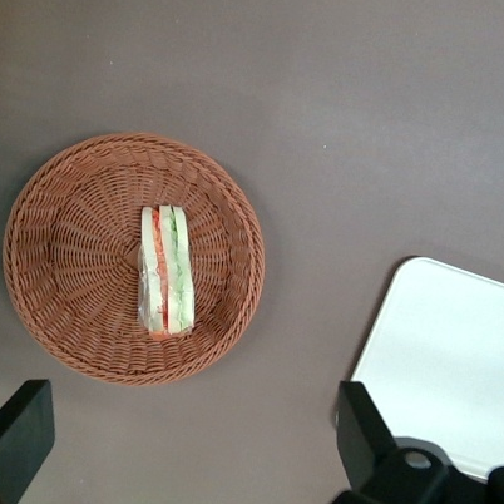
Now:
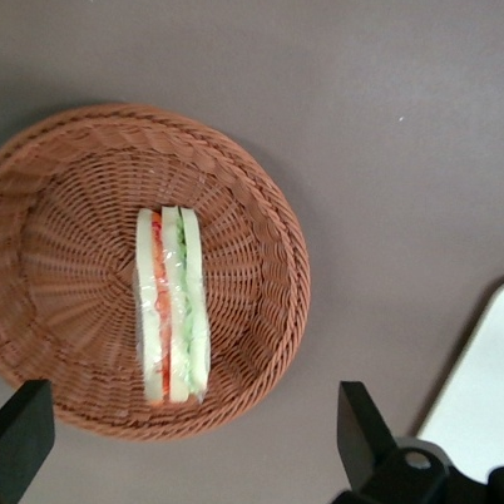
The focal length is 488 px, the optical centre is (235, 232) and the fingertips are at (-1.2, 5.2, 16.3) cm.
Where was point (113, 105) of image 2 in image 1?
[128, 133]
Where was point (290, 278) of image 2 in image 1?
[250, 255]
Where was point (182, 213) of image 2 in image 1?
[174, 210]
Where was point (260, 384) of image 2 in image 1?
[229, 337]
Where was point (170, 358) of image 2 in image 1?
[167, 305]
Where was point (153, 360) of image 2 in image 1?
[156, 305]
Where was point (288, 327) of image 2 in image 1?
[250, 291]
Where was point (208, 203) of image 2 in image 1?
[192, 204]
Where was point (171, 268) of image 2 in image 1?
[167, 246]
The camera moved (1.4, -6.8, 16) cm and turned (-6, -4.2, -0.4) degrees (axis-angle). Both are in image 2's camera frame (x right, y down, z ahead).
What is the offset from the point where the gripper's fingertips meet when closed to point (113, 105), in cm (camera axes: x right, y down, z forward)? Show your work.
Same point in image 1: (128, 133)
Lens distortion: small
Corrected for the turn = (128, 133) rotated by (6, 4.2, 0.4) degrees = (163, 79)
Shift in x = 163 − 113 = 50 px
Pixels from centre = 163 − 235 = -72 px
Depth = (focal length × move right − pixels from centre × move ahead) ÷ shift = (488 × 1.4 − (-72) × 16) ÷ 50 = (683.2 − (-1152)) ÷ 50 = 1835.2 ÷ 50 = 36.7 cm
Right of the camera = (x − centre x) × depth ÷ focal length = (113 − 235) × 36.7 ÷ 488 = -9.2 cm
Down from the camera = (y − centre y) × depth ÷ focal length = (105 − 232) × 36.7 ÷ 488 = -9.6 cm
From the fingertips = (right, down, depth) − fingertips = (-9.2, -9.6, 36.7) − (-1.2, 5.2, 16.3) = (-8.0, -14.8, 20.4) cm
If I closed now, would that point be between the fingertips? no
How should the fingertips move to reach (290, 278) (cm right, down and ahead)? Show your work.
Same point in image 1: (250, 255)
Lens distortion: small
Corrected for the turn = (250, 255) rotated by (6, 4.2, 0.4) degrees = (286, 204)
Shift in y = 204 − 278 = -74 px
Pixels from centre = 204 − 232 = -28 px
Depth = (focal length × move down − pixels from centre × move ahead) ÷ shift = (488 × (-6.8) − (-28) × 16) ÷ (-74) = (-3318.4 − (-448)) ÷ (-74) = -2870.4 ÷ (-74) = 38.8 cm
Right of the camera = (x − centre x) × depth ÷ focal length = (290 − 235) × 38.8 ÷ 488 = 4.4 cm
Down from the camera = (y − centre y) × depth ÷ focal length = (278 − 232) × 38.8 ÷ 488 = 3.7 cm
From the fingertips = (right, down, depth) − fingertips = (4.4, 3.7, 38.8) − (-1.2, 5.2, 16.3) = (5.6, -1.5, 22.5) cm
If I closed now, would that point be between the fingertips? no
